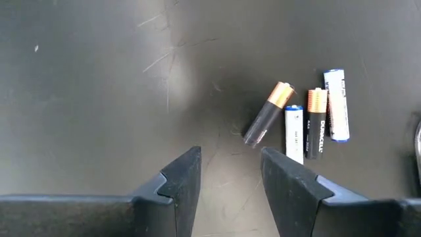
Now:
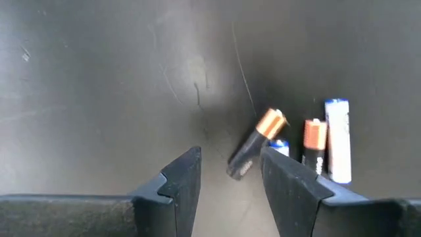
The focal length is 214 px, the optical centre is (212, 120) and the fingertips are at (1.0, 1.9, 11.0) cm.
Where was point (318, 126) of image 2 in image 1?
[320, 93]
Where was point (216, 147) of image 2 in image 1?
[228, 123]
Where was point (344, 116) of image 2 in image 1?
[341, 82]
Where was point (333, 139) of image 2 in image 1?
[332, 104]
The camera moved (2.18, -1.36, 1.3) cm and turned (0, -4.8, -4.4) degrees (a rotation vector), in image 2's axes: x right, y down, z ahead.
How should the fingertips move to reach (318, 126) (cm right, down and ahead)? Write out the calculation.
Match in image 1: (320, 93)
Lens distortion: small
With the camera's turn undone = (320, 93) rotated by (0, 4.8, 4.4) degrees = (345, 101)
Parallax in x = 345 - 318 = 27 px
Pixels from centre = 345 - 212 = 133 px
Depth = (focal length * move right - pixels from centre * move ahead) / parallax = (214 * 2.18 - 133 * 1.3) / 27 = (466.52 - 172.9) / 27 = 293.62 / 27 = 10.9 cm
Right of the camera = (x - centre x) * depth / focal length = (318 - 212) * 10.9 / 214 = 5.4 cm
Down from the camera = (y - centre y) * depth / focal length = (126 - 120) * 10.9 / 214 = 0.3 cm
Offset = (right, down, depth) - fingertips = (5.4, 0.3, 10.9) - (1.0, 1.9, 11.0) = (4.4, -1.6, -0.1) cm
Is that point where the fingertips would close? maybe
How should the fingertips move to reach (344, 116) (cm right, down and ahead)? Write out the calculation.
Match in image 1: (341, 82)
Lens distortion: small, but the shift is too small to rely on once the turn is undone
Depth by eye: about 10.2 cm
Right of the camera = (x - centre x) * depth / focal length = (344 - 212) * 10.2 / 214 = 6.3 cm
Down from the camera = (y - centre y) * depth / focal length = (116 - 120) * 10.2 / 214 = -0.2 cm
Offset = (right, down, depth) - fingertips = (6.3, -0.2, 10.2) - (1.0, 1.9, 11.0) = (5.3, -2.1, -0.8) cm
Is that point where the fingertips would close? no
